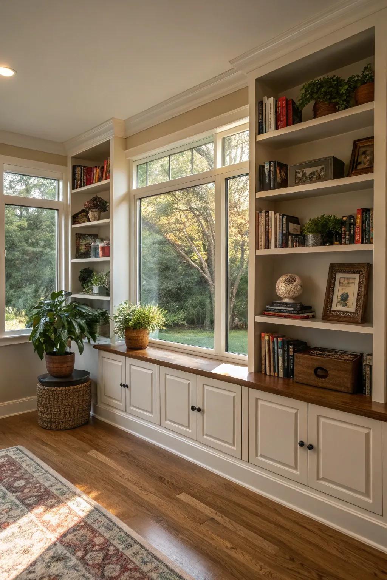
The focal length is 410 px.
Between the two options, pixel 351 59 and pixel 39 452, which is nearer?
pixel 351 59

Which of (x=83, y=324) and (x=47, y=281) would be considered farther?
(x=47, y=281)

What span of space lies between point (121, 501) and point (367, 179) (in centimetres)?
233

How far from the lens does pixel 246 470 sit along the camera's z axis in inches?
105

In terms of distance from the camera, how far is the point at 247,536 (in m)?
2.16

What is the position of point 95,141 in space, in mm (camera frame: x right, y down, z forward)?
(-992, -1499, 4164)

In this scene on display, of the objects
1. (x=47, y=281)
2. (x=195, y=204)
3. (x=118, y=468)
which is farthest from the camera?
(x=47, y=281)

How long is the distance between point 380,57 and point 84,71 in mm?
1948

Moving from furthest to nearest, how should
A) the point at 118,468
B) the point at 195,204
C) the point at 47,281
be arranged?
the point at 47,281 > the point at 195,204 > the point at 118,468

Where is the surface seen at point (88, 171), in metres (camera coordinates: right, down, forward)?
(-1.12, -1.25, 4.39)

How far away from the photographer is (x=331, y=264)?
255 cm

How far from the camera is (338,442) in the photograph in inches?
86.7

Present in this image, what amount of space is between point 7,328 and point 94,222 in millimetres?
1373

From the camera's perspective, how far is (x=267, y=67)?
2631mm

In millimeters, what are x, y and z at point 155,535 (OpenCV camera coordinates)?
(-201, 1286, 2164)

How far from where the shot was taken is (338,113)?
2289mm

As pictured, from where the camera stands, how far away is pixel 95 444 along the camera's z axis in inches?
132

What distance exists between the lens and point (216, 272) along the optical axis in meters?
3.29

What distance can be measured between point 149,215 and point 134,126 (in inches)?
33.1

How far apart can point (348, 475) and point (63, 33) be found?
296 centimetres

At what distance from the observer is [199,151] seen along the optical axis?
11.3ft

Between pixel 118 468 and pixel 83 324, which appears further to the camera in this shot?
pixel 83 324

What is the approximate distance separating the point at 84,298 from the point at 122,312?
38.3 inches
